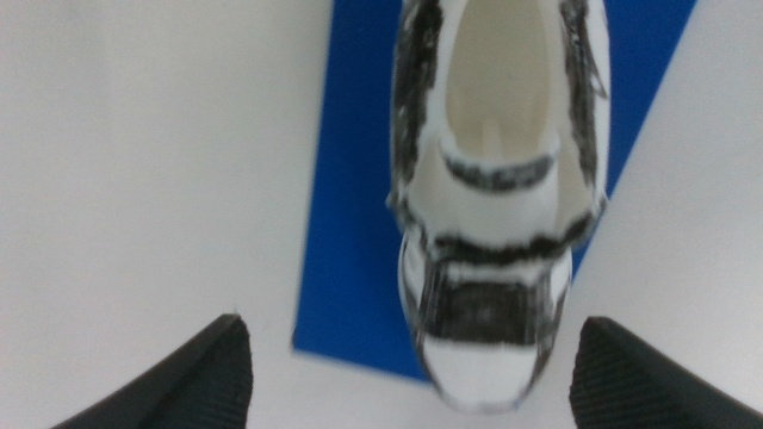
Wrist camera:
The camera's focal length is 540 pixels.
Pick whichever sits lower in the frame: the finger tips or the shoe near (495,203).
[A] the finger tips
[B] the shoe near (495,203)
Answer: A
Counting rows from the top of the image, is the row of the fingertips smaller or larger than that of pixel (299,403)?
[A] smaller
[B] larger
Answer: A
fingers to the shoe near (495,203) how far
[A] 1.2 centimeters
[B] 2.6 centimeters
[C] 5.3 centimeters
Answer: C
